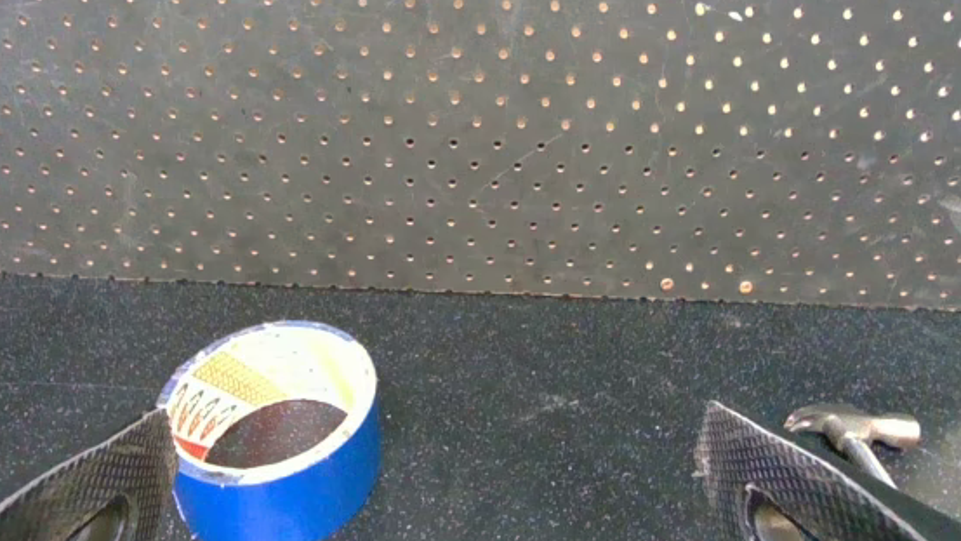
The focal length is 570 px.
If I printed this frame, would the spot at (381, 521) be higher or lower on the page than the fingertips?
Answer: The spot at (381, 521) is lower in the frame.
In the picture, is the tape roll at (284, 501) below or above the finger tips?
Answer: In the picture, the tape roll at (284, 501) is below the finger tips.
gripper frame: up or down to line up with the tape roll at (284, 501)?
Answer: Move down.
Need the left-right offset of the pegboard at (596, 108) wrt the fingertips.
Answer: Maybe 85 mm right.
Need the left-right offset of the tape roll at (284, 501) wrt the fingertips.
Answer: Maybe 59 mm left.
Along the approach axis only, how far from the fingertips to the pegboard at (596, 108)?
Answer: Estimated 243 mm.
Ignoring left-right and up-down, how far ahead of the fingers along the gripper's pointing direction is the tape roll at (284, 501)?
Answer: Looks like 66 mm.
